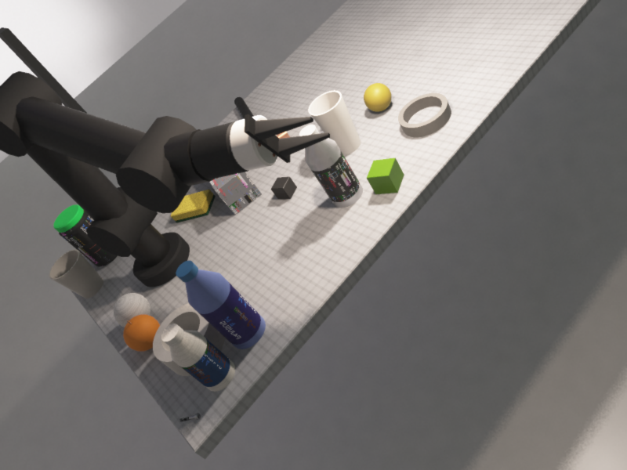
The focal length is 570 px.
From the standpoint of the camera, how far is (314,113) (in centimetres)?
109.5

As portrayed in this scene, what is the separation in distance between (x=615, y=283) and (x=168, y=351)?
3.994ft

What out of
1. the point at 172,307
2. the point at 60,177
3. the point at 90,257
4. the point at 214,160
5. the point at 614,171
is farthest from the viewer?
the point at 614,171

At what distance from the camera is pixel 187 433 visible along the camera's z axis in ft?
2.80

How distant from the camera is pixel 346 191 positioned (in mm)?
999

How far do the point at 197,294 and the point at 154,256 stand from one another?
0.33m

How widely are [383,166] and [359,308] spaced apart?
997 mm

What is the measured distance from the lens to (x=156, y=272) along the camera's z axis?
1.11 meters

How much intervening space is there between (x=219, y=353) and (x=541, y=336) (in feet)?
3.34

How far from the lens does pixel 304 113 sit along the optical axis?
1.31 meters

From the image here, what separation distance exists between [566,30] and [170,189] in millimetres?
807

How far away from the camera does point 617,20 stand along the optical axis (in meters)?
2.23

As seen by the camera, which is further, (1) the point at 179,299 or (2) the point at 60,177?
(1) the point at 179,299

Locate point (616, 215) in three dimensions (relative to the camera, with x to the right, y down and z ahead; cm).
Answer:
(89.1, -5.9, 167.0)

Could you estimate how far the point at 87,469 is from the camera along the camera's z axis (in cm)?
201.5

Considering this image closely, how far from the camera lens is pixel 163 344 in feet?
3.10

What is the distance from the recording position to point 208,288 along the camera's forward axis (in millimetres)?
831

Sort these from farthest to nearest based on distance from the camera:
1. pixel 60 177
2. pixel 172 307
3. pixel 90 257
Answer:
pixel 90 257 > pixel 172 307 > pixel 60 177

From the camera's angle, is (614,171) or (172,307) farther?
(614,171)

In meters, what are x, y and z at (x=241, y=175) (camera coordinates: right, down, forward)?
(-0.145, -0.118, 1.137)

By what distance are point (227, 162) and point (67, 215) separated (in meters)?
0.66

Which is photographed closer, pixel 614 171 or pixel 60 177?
pixel 60 177

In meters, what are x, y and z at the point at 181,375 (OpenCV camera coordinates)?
(-0.219, 0.233, 0.941)
